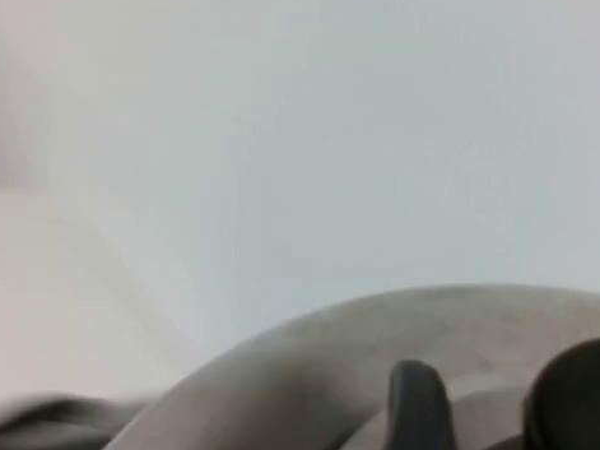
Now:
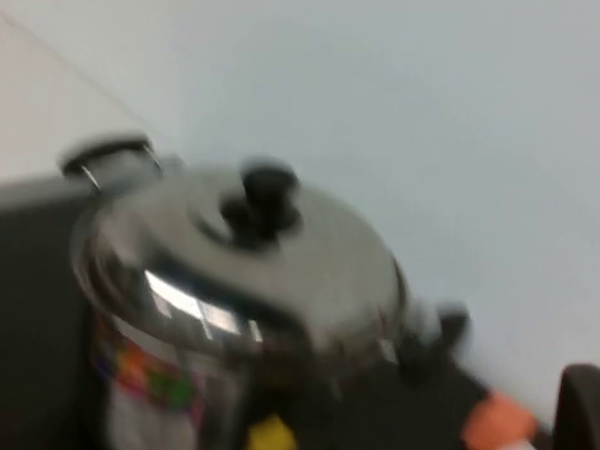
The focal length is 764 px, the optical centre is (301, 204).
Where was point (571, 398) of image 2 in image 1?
on the gripper
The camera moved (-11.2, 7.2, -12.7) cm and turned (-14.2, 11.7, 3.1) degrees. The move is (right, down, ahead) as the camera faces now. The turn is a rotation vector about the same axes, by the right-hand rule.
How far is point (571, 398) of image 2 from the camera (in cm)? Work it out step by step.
In image 1: it moves with the camera, so can't triangulate
Estimated depth ≈ 10.8 cm
